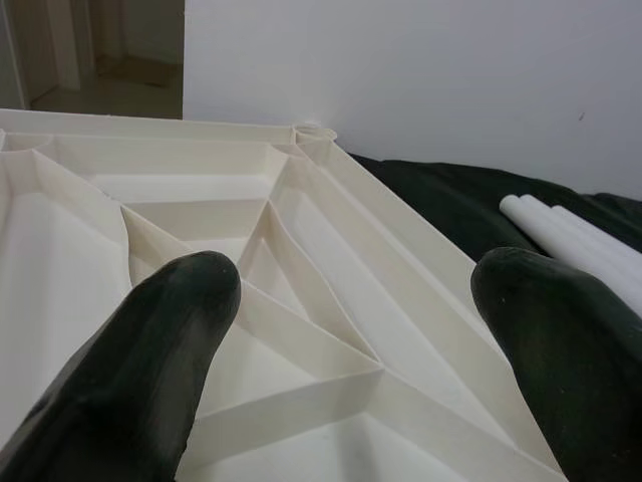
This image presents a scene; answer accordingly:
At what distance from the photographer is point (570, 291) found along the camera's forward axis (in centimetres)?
7.2

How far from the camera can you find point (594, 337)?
65mm

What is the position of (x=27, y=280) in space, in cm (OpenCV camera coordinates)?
(-15.2, 2.0, 20.4)

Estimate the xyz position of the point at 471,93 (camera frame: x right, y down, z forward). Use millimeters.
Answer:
(193, -195, 541)

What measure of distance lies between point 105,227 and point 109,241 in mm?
11

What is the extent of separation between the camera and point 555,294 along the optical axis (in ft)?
0.240

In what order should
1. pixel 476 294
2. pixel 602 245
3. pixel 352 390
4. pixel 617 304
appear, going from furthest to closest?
pixel 602 245, pixel 352 390, pixel 476 294, pixel 617 304

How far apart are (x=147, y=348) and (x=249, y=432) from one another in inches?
4.37

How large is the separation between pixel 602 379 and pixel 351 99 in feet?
1.609

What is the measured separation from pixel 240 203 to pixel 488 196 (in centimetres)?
32.6

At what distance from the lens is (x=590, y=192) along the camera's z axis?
0.686m

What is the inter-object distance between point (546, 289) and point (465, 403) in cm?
16.6

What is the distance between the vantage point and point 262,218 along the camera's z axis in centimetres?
29.0

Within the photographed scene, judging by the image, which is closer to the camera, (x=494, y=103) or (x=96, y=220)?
(x=96, y=220)

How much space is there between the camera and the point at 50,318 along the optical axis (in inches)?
7.34

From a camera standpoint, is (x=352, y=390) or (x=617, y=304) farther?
(x=352, y=390)

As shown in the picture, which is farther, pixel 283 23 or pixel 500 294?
pixel 283 23

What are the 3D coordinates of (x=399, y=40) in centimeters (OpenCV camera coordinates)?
(8.6, -23.7, 48.2)

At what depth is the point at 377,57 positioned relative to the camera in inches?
19.24

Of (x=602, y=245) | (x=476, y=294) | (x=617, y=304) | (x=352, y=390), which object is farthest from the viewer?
(x=602, y=245)

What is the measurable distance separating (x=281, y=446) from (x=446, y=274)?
18.2cm

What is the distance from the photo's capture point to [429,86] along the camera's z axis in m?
0.523

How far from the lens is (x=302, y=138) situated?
439 millimetres
